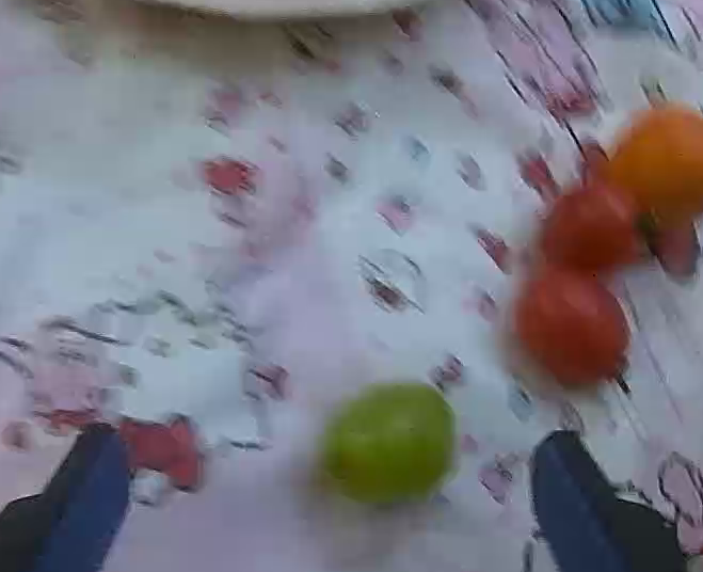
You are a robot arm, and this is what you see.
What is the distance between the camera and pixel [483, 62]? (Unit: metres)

About 0.213 m from the camera.

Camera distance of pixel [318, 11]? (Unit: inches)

Estimated at 6.9 in.

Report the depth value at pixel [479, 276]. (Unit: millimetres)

Around 193 mm.

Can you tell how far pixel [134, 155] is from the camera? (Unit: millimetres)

It's about 179 mm away.

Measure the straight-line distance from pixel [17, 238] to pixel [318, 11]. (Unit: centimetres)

Close to 10.6 cm.

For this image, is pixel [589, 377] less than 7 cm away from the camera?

no

